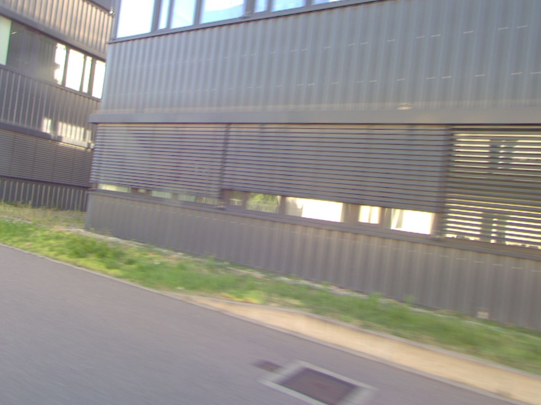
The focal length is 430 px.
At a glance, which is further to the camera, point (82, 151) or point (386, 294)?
point (82, 151)

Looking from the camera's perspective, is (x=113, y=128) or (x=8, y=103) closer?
(x=113, y=128)

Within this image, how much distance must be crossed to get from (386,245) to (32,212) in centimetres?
1040

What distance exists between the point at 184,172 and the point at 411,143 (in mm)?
4287

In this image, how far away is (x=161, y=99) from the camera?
29.4 feet

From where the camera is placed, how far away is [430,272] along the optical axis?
20.7ft

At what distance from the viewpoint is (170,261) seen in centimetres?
746

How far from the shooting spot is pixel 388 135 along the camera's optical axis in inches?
259

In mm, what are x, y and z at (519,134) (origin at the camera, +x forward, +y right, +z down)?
(7003, 3796, -1018)

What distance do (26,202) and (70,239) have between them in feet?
25.7

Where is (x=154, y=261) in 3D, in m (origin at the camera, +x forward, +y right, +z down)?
(7.37, -2.06, 1.01)

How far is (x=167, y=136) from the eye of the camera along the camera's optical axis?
28.4ft

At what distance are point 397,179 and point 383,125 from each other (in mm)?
820

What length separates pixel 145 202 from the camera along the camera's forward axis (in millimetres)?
9002

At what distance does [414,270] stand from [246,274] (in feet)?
8.20

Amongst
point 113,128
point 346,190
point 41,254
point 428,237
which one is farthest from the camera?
point 113,128

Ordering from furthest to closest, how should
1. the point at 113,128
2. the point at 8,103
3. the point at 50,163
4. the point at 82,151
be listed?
the point at 82,151 > the point at 50,163 > the point at 8,103 > the point at 113,128

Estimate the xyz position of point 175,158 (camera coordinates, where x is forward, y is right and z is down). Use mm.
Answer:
(8488, -1937, -863)

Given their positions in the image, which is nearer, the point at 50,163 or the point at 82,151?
the point at 50,163

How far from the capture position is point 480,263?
6.06m

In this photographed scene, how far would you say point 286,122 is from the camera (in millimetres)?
7331

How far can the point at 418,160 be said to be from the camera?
6376 millimetres

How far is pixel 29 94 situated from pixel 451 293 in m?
14.4
